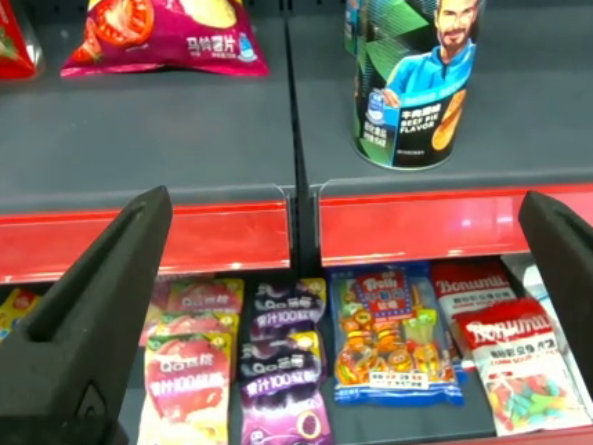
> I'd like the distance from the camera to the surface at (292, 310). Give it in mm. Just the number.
669
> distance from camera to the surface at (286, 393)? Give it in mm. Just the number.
575
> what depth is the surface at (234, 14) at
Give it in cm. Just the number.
35.9
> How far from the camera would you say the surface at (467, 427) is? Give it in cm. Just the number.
55.4
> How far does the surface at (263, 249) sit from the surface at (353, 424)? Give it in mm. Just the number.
387
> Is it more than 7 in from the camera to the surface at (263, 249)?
yes
